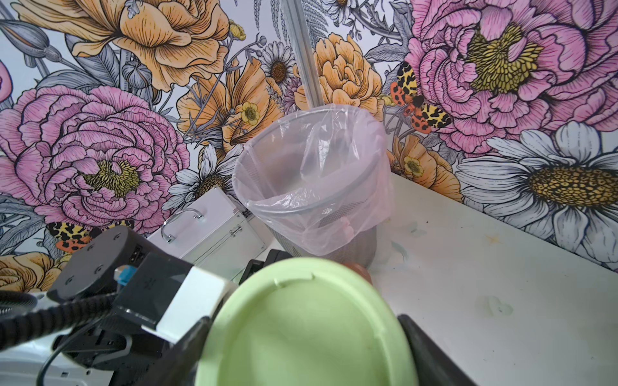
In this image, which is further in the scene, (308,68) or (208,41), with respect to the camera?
(308,68)

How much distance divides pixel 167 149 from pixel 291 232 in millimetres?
435

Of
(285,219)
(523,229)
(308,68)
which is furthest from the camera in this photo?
(308,68)

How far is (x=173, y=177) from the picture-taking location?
58.4 centimetres

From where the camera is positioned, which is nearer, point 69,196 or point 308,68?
point 69,196

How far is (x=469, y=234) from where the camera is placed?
478 millimetres

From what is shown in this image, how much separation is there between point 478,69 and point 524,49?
5.7 centimetres

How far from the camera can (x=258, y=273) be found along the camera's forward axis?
89mm

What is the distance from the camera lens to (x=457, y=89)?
40.3 centimetres

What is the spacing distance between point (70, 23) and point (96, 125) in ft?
0.535

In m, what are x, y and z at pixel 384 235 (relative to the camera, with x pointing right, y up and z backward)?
(0.201, -0.079, -0.537)

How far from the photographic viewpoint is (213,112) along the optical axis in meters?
0.578

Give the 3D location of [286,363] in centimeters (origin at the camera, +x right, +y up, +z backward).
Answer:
(-0.7, -6.0, -8.6)

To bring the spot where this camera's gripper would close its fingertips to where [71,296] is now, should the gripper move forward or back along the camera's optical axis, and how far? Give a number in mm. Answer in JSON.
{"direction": "forward", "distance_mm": 50}

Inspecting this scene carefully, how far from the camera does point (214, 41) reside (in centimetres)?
51.7

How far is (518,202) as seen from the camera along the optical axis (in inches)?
17.18

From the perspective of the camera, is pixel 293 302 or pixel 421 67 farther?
pixel 421 67

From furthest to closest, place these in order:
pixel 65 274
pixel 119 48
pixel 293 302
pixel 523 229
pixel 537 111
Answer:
pixel 523 229 → pixel 119 48 → pixel 537 111 → pixel 65 274 → pixel 293 302

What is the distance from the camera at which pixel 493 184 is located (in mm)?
453

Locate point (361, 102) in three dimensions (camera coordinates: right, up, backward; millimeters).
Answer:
(164, 260, -608)

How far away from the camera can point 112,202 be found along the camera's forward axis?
1.718ft

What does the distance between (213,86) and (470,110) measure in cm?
57.6

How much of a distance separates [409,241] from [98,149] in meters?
0.723

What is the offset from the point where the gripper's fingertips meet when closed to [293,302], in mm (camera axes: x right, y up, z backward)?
(-5, 12, 7)

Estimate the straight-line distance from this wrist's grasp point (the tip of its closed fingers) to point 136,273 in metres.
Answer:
0.085

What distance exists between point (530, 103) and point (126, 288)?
1.739 feet

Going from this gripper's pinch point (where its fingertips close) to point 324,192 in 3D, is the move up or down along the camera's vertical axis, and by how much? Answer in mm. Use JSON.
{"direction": "up", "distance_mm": 61}
